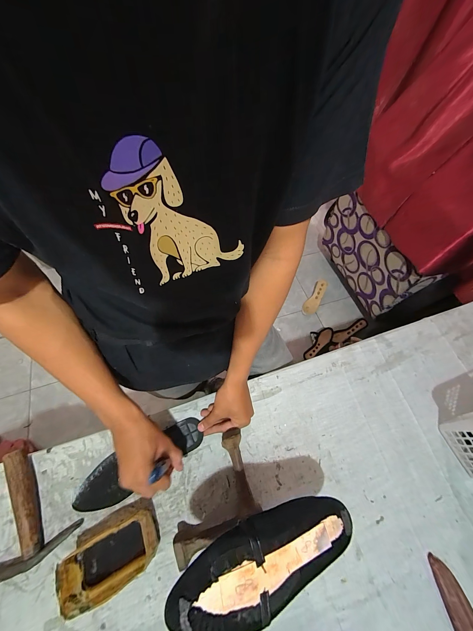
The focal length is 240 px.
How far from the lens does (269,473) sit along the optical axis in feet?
1.512

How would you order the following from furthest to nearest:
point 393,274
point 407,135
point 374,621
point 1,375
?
1. point 1,375
2. point 393,274
3. point 407,135
4. point 374,621

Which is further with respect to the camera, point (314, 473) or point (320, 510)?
point (314, 473)

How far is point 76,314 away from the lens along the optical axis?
1.164 ft

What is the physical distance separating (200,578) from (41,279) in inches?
15.81

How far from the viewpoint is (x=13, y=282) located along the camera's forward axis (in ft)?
0.978

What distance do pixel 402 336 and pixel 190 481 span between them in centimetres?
57.8

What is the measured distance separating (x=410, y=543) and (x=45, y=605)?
60.0 centimetres

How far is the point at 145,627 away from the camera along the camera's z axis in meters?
0.365

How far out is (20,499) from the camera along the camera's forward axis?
40.2 centimetres

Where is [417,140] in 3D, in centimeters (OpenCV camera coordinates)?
(62.9, -60.5, 83.0)

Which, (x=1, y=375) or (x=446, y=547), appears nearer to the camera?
(x=446, y=547)

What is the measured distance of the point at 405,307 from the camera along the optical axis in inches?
44.47

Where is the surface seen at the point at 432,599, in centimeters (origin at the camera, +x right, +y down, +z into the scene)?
(31.6, 45.6, 38.6)

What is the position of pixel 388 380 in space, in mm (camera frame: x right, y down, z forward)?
(348, 149, 549)

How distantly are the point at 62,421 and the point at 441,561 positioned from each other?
138.1 centimetres

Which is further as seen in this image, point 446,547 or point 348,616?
point 446,547

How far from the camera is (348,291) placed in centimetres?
150.9

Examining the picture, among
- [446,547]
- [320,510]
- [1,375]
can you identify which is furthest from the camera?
[1,375]

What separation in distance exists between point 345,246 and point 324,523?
1283mm

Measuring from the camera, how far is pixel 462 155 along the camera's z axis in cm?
79.1

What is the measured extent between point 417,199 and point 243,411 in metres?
1.030

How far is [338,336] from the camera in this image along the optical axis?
141.7 cm
